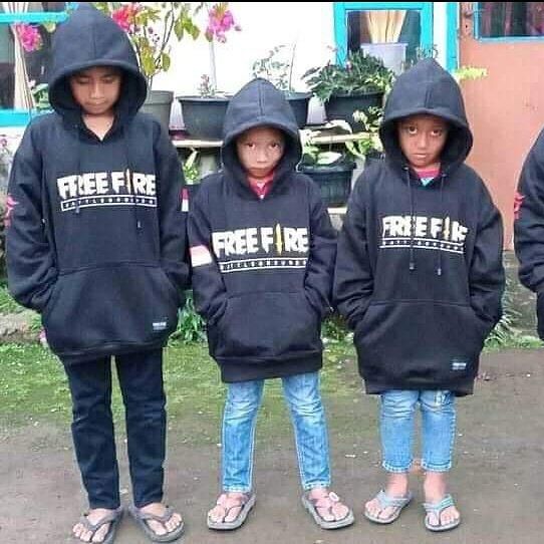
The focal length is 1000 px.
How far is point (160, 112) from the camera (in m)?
5.95
